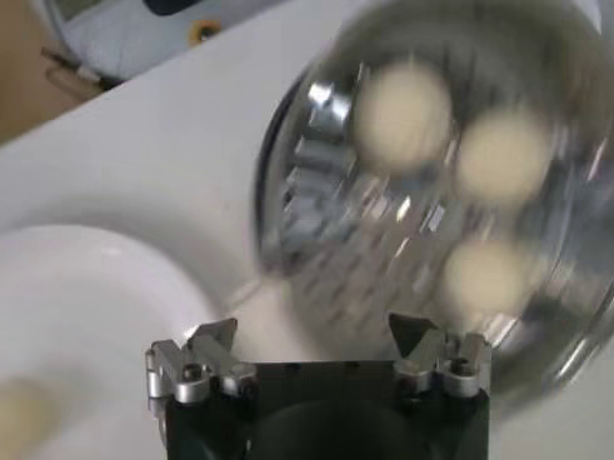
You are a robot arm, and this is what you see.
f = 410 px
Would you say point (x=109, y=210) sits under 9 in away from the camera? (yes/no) No
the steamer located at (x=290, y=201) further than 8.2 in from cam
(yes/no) Yes
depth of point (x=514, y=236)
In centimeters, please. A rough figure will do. The depth is 36 cm.
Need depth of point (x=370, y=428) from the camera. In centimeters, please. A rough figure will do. About 13 cm from the camera.
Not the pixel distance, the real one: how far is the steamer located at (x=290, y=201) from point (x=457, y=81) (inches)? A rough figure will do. Just about 7 in.
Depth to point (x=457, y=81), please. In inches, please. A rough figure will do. Around 14 in.
